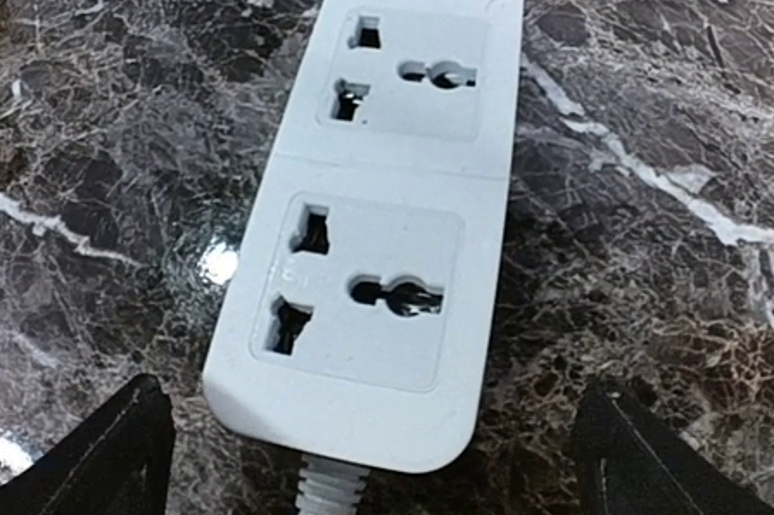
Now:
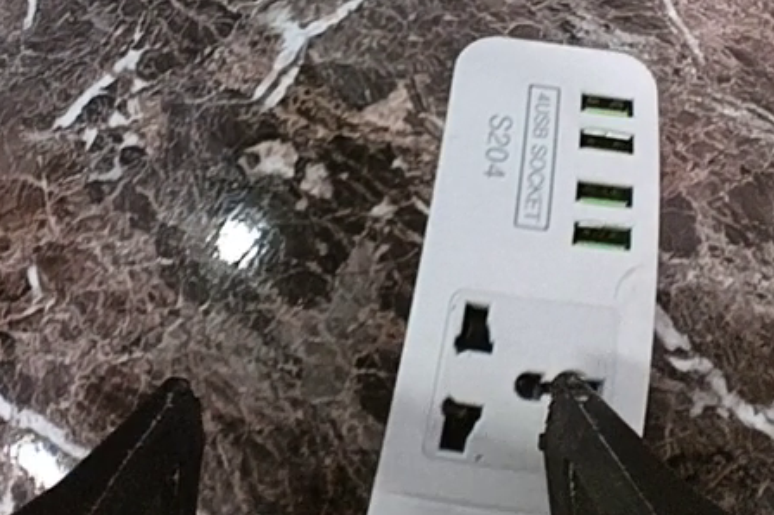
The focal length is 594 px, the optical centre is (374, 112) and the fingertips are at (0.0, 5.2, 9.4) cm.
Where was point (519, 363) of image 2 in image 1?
[401, 54]
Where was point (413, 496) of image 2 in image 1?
[305, 157]
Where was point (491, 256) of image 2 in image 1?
out of view
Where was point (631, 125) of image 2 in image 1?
out of view
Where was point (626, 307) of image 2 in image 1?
[495, 18]
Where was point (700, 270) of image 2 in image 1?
[590, 56]
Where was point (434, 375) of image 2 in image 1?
[329, 64]
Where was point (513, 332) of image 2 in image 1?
[397, 33]
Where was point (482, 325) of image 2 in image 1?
[375, 39]
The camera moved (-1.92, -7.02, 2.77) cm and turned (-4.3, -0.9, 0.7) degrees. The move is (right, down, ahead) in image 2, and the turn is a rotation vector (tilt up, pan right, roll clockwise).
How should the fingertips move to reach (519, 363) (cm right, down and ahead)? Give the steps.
Same point in image 1: (401, 54)
Lens distortion: large, but it mostly cancels out here
Corrected for the turn = (401, 54) rotated by (4.3, 0.9, -0.7) degrees = (410, 8)
Disparity in y = 8 - 363 = -355 px
Pixels from centre = 8 - 112 = -104 px
Depth = (focal length × move down - pixels from centre × move ahead) / disparity = (594 × (-7.02) - (-104) × 2.77) / (-355) = (-4169.88 - (-288.08)) / (-355) = -3881.8 / (-355) = 10.9 cm
Right of the camera ≈ 2.9 cm
Down from the camera ≈ 5.0 cm
From the fingertips = (right, down, depth) - fingertips = (2.9, 5.0, 10.9) - (0.0, 5.2, 9.4) = (2.9, -0.2, 1.5) cm
Is that point where the fingertips would close? maybe
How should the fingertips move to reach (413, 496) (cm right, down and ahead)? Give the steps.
Same point in image 1: (305, 157)
Lens distortion: too large to triangulate
Estimated depth ≈ 9.3 cm
Right of the camera ≈ 0.7 cm
Down from the camera ≈ 7.0 cm
From the fingertips = (right, down, depth) - fingertips = (0.7, 7.0, 9.3) - (0.0, 5.2, 9.4) = (0.7, 1.8, -0.1) cm
Is that point where the fingertips would close? maybe
